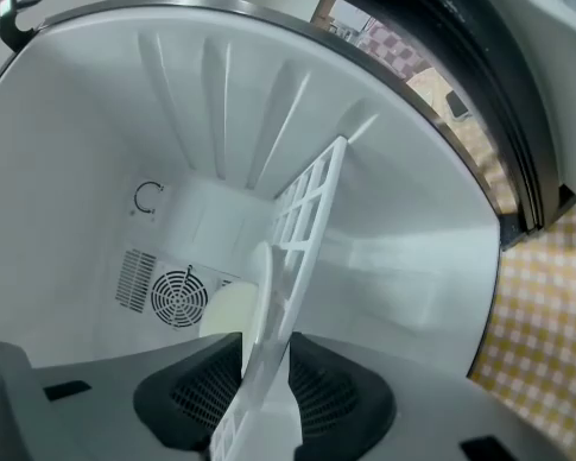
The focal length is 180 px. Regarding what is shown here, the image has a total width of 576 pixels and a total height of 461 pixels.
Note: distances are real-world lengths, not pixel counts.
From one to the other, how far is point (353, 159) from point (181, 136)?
15.2 centimetres

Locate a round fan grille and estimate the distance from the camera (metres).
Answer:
(173, 296), 0.206 metres

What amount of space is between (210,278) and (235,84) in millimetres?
219

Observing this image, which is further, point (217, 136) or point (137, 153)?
point (137, 153)

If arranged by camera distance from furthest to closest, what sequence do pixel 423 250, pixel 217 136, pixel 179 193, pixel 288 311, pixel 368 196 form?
pixel 179 193
pixel 423 250
pixel 368 196
pixel 217 136
pixel 288 311

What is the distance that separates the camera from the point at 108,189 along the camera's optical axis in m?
0.161

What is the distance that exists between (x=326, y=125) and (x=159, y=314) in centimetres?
28.6

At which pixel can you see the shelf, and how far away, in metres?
[305,210], 0.133 metres

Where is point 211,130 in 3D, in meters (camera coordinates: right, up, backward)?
(-0.060, 0.083, -0.130)

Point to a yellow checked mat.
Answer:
(573,334)

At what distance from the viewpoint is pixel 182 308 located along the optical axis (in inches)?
8.19

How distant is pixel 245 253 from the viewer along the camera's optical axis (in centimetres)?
24.5

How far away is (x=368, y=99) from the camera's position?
79mm

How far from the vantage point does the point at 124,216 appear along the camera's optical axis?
19.2cm

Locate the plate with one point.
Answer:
(238, 305)

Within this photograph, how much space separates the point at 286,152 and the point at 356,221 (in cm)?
14.1

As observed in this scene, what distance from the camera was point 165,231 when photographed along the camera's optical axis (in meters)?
0.213

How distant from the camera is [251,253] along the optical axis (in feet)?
0.811

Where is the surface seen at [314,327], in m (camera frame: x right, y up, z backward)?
(0.045, -0.156, -0.268)

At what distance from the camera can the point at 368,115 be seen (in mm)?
88

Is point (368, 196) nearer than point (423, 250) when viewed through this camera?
Yes
